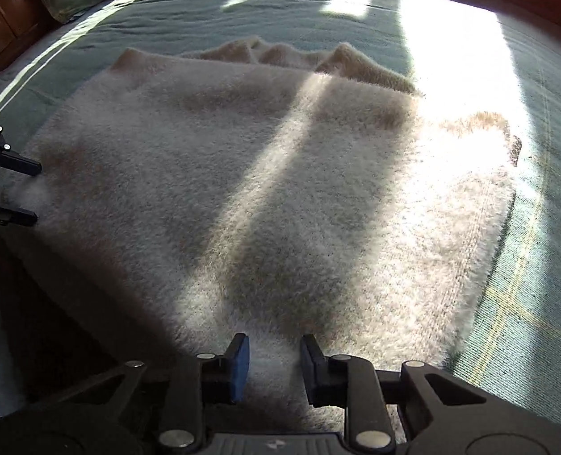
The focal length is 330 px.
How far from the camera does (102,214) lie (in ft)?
0.740

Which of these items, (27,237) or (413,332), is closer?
(413,332)

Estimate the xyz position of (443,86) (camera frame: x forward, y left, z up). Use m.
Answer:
(0.305, -0.173, 0.155)

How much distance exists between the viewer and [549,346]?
0.163m

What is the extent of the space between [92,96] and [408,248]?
0.371 metres

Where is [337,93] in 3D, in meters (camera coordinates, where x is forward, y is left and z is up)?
(0.253, -0.046, 0.110)

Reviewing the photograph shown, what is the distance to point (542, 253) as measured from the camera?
19.6 cm

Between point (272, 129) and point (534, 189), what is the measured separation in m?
0.225

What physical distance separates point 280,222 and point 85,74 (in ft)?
1.667

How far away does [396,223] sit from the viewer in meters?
0.191

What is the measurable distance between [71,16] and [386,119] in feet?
3.961

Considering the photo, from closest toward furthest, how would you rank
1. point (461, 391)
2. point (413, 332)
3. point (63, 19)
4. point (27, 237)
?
1. point (461, 391)
2. point (413, 332)
3. point (27, 237)
4. point (63, 19)

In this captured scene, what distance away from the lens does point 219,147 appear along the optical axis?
0.240 metres

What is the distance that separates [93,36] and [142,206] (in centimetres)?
67.2

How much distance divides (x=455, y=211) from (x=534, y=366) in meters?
0.120

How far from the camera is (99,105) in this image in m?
0.315

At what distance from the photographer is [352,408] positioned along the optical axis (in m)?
0.065

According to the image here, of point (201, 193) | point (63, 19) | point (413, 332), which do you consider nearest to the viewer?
point (413, 332)

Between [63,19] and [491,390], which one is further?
[63,19]

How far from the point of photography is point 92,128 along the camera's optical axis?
289 millimetres

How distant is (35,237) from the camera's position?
0.808 ft

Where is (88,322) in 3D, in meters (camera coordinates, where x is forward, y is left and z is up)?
(0.221, 0.149, -0.070)

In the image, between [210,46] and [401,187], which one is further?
[210,46]
